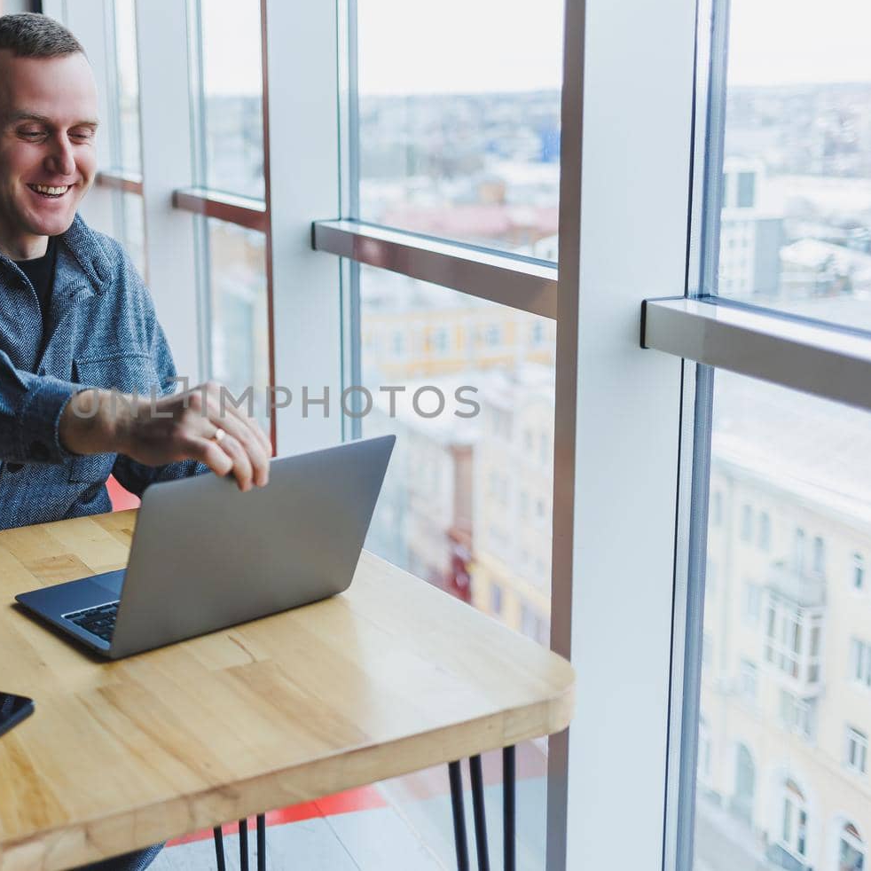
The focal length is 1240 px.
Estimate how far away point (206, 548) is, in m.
1.210
